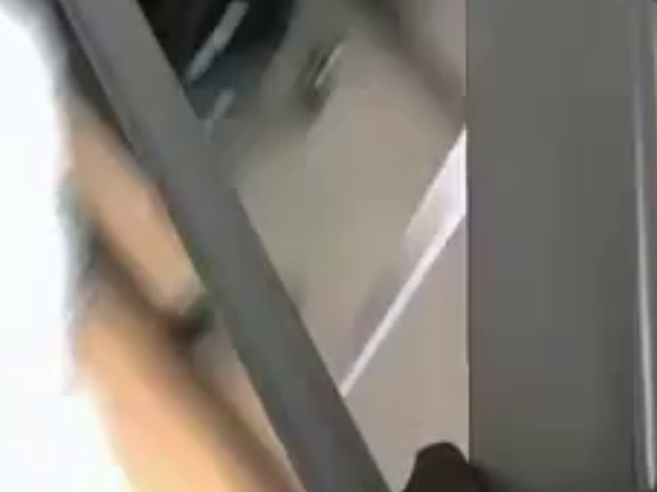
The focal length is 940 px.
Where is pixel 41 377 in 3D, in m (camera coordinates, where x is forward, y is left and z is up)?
(0.482, 0.137, -0.066)

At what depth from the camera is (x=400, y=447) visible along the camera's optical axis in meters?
1.405

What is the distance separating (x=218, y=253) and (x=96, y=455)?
381mm

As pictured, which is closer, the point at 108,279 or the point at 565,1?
the point at 565,1

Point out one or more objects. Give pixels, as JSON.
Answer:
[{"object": "hanger bar", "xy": [560, 163]}]

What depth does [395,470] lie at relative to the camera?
4.544 feet

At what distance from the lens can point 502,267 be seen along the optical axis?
9.2 centimetres

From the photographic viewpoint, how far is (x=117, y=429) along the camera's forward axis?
509mm

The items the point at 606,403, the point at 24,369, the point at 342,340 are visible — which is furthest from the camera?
the point at 342,340

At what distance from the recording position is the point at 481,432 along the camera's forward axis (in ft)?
0.298

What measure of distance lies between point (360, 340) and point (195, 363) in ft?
3.139

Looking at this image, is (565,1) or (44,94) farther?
(44,94)

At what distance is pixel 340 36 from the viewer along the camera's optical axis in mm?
1806

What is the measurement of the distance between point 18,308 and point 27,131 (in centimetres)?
10.7

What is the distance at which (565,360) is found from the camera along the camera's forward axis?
8.9 cm

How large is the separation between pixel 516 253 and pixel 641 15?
0.087 ft

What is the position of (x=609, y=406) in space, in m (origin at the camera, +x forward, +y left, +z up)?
(0.086, -0.027, -0.015)

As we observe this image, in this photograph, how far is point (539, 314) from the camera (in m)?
0.090
